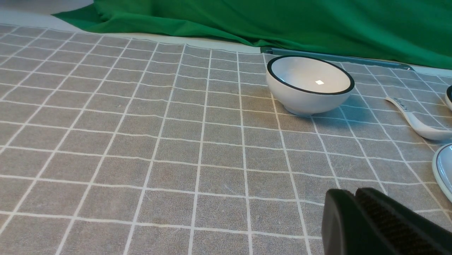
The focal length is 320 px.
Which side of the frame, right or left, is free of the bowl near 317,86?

Left.

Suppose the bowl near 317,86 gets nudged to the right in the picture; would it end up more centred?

No.

